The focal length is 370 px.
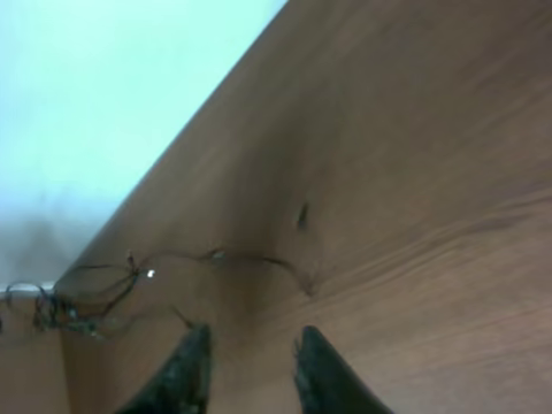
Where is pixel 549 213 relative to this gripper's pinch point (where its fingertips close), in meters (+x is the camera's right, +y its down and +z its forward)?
(0.239, -0.029, 0.234)

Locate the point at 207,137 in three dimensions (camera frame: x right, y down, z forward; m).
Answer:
(-0.122, -0.124, 0.660)

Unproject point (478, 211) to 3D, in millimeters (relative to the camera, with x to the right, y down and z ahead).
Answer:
(194, 4, 365)

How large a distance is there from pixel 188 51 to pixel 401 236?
1.356 feet

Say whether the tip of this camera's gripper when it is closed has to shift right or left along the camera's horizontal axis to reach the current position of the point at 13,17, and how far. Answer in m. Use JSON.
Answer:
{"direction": "left", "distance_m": 0.309}

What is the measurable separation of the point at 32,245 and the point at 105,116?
1.601 feet

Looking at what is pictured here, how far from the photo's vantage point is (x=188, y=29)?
533 millimetres

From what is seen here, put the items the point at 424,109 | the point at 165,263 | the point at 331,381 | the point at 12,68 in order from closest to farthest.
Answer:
1. the point at 331,381
2. the point at 424,109
3. the point at 12,68
4. the point at 165,263

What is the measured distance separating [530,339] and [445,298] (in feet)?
0.244

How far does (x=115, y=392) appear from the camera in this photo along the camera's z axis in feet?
2.741

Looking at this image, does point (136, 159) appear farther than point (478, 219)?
Yes

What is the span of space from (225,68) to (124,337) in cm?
61.5

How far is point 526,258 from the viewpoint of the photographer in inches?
13.30

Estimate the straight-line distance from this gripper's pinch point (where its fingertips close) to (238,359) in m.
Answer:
0.520

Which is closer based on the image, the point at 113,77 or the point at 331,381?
the point at 331,381

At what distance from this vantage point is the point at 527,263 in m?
0.337

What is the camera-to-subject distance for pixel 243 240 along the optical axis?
1.904ft

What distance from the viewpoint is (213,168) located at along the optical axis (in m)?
0.644

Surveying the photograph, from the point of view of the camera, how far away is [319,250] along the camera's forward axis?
486 mm

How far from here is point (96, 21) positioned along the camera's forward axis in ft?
1.538

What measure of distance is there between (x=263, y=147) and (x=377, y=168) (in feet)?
0.626

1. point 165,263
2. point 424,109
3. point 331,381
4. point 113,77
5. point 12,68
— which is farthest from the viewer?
point 165,263

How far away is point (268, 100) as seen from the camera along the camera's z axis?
1.847ft

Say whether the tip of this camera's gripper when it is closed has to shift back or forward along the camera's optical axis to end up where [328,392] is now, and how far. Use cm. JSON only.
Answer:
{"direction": "back", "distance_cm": 3.3}

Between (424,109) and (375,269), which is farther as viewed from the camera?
(375,269)

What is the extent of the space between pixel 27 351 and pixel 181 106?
0.882 m

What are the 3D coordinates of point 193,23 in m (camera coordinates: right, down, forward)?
(-0.118, -0.263, 0.527)
